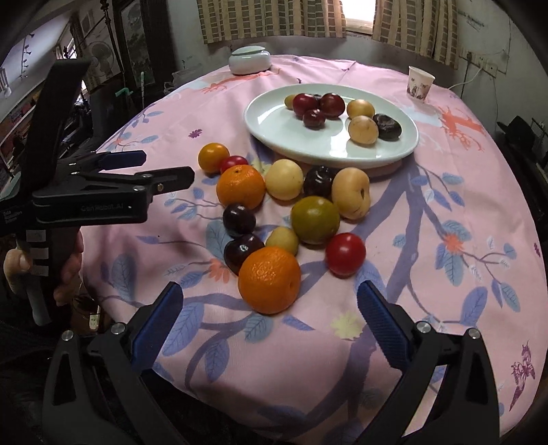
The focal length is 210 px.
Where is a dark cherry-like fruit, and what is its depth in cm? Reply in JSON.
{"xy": [238, 220], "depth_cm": 16.8}
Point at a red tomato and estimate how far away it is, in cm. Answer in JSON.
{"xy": [345, 251], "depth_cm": 14.4}
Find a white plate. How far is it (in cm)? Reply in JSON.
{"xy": [269, 121], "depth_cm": 29.7}
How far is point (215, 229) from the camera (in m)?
0.194
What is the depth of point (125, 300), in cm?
14.2
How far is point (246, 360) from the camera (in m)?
0.110
